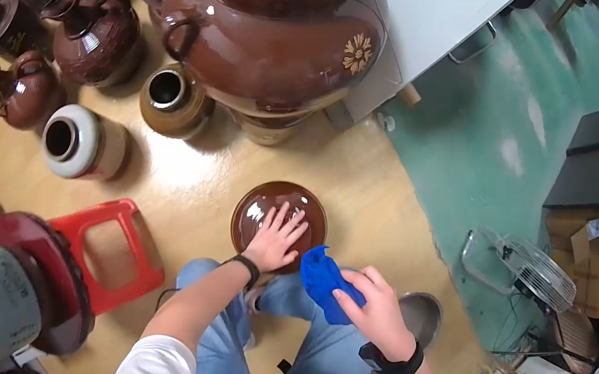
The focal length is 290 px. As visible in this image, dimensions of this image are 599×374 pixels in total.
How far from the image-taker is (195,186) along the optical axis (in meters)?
0.93

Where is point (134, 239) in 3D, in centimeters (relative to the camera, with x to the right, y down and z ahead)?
(-51.6, 18.6, 79.6)

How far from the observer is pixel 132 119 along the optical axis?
881mm

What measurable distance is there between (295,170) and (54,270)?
31.11 inches

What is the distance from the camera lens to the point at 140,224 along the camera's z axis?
0.88 meters

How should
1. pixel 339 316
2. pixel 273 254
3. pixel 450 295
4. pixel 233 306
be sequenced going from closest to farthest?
pixel 339 316
pixel 273 254
pixel 233 306
pixel 450 295

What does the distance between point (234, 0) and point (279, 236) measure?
43.2 centimetres

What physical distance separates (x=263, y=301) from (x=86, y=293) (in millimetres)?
506

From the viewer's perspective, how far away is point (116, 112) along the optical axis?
2.860ft

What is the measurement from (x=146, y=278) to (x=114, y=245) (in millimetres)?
176

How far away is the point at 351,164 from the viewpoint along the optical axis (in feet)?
3.32

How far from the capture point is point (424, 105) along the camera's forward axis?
95.0 cm

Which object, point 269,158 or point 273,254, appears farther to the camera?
point 269,158

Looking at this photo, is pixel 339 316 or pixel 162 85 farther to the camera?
pixel 162 85

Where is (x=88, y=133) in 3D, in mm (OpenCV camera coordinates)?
(-579, -133, 622)

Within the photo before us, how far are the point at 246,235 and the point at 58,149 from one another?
1.871 ft

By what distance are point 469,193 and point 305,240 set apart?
2.632 ft

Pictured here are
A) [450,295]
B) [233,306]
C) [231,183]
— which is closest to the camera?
[233,306]

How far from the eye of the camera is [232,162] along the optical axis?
933 millimetres

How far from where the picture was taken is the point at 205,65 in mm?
392

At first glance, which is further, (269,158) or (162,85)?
(269,158)

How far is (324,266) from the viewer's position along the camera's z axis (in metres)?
0.38

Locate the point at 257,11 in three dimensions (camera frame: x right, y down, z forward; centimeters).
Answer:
(-5.0, -23.5, 33.0)
